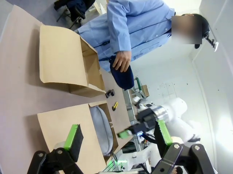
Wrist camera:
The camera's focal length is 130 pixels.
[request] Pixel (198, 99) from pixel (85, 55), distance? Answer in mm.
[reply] About 3520 millimeters
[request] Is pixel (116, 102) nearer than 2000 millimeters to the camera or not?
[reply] Yes
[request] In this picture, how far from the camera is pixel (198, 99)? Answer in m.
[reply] About 3.158 meters
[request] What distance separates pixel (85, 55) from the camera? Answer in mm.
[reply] About 671 millimeters
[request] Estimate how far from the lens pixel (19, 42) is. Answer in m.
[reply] About 0.296 meters
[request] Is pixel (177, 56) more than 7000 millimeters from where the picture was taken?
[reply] No
